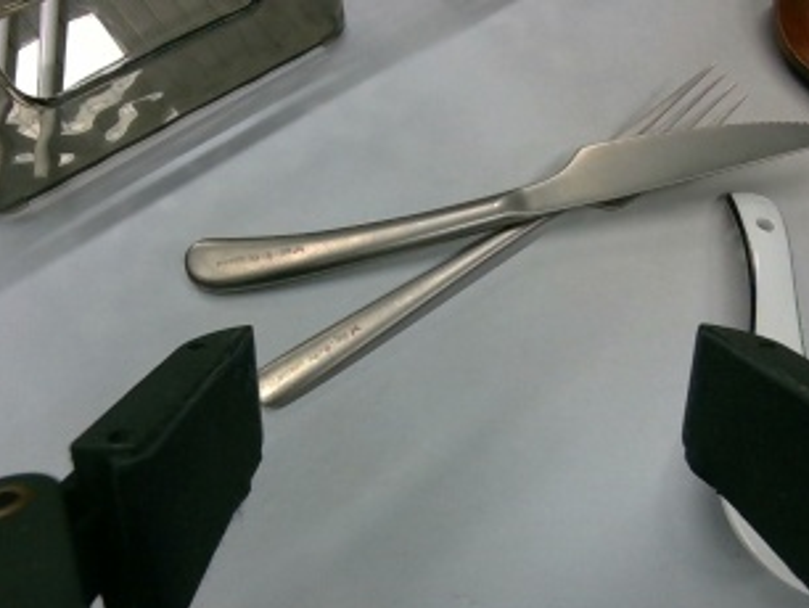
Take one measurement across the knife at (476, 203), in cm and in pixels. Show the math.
True span ≈ 21.5 cm
Edges: (188, 273), (802, 124)
Span in the image = √((802 - 188)² + (273 - 124)²) = 632 px
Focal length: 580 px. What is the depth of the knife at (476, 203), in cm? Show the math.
Depth = focal length × true span / span in the image = 580 × 21.5 / 632 = 19.7 cm
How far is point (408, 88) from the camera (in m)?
0.223
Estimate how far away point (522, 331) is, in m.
0.189
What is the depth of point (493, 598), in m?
0.159
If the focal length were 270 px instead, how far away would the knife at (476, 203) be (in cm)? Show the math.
Depth = focal length × true span / span in the image = 270 × 21.5 / 632 = 9.2 cm
